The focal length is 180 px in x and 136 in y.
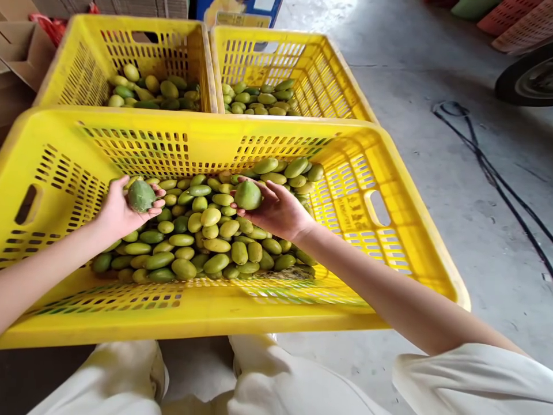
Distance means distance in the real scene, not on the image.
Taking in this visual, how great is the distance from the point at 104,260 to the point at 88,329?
1.009 feet

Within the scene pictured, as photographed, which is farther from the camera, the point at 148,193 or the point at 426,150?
the point at 426,150

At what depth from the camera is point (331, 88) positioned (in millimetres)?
584

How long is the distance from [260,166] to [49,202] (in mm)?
437

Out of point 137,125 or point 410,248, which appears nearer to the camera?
point 137,125

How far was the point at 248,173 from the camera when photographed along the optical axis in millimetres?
468

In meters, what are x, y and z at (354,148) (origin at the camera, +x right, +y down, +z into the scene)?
(0.145, -0.159, 0.451)

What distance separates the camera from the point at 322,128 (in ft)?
1.254

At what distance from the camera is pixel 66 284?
0.250 meters

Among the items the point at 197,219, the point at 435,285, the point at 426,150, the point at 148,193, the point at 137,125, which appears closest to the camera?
the point at 148,193

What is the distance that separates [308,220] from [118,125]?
1.245 ft

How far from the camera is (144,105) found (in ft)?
1.423

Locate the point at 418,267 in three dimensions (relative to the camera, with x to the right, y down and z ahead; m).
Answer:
(0.192, 0.116, 0.356)

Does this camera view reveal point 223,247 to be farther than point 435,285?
Yes

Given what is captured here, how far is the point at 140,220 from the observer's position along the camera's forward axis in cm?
23.4

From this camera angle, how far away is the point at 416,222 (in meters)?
0.362

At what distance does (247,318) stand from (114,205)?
9.84 inches

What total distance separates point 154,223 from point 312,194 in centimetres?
46.1

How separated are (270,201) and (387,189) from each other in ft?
0.671

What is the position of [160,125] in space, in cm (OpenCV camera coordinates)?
(-19.7, -19.5, 27.1)

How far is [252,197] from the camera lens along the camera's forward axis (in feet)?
0.924

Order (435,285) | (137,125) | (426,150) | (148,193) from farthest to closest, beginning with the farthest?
(426,150), (435,285), (137,125), (148,193)

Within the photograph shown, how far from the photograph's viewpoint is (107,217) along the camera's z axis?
0.182m
